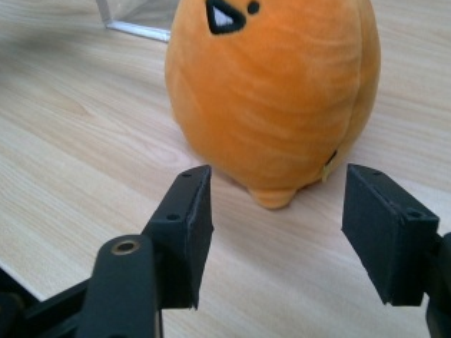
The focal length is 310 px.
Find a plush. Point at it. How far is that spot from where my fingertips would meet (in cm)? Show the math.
Where the fingertips would meet: at (276, 184), depth ≈ 11.2 cm
Plush: at (274, 55), depth ≈ 13.2 cm
Forward = object depth - fingertip depth = 13.2 - 11.2 = 2.0 cm
Right of the fingertips ≈ 0.1 cm
Down from the fingertips ≈ -5.4 cm
Total distance = sqrt(forward^2 + right^2 + down^2) = sqrt(2.0^2 + 0.1^2 + (-5.4)^2) = 5.8 cm
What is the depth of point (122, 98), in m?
0.278
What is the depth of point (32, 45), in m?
0.350
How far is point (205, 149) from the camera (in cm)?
17.6
